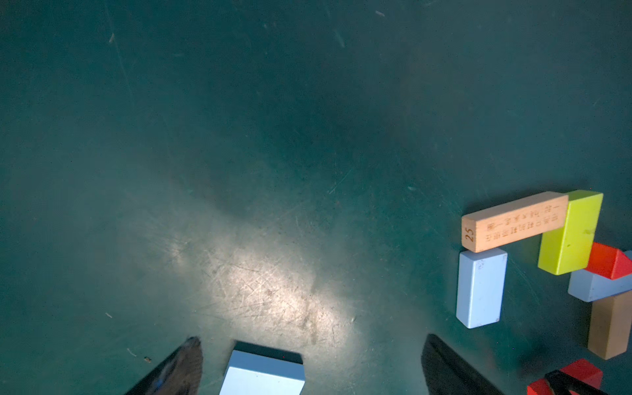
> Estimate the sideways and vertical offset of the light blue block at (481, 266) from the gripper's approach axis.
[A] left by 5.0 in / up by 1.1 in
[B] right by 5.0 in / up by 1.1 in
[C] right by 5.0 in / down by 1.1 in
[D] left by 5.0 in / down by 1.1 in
C
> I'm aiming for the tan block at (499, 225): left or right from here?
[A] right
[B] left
A
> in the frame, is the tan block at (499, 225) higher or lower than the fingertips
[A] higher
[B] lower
A
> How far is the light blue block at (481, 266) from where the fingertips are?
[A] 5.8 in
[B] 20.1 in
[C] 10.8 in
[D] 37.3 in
A
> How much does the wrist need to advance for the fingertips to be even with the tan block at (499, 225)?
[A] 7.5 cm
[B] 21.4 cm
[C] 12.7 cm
A
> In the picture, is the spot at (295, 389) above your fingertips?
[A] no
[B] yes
A
